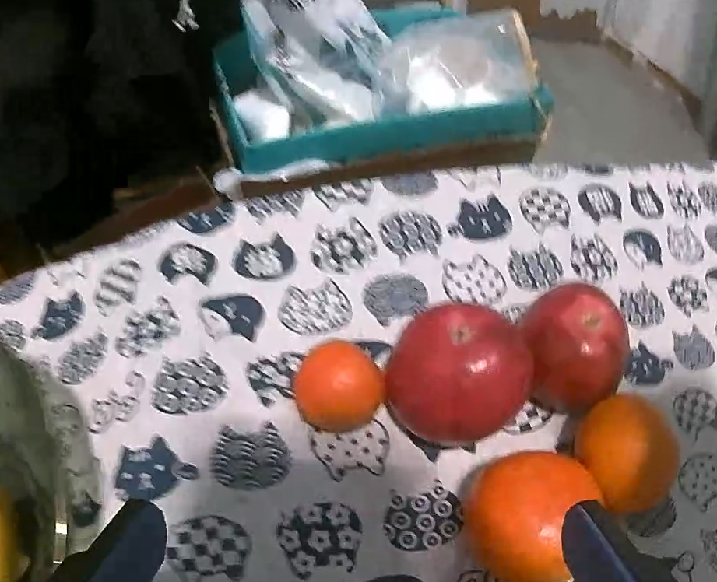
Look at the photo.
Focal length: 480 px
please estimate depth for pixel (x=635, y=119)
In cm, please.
It's roughly 119 cm from the lens.

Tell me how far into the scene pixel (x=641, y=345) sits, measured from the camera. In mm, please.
Its depth is about 286 mm.

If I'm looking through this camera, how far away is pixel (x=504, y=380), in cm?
21 cm.

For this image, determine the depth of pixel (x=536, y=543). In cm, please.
Roughly 16 cm from the viewpoint.

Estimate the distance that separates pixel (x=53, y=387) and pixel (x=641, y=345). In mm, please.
Straight line: 391 mm.

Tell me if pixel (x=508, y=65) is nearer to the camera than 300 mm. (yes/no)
no

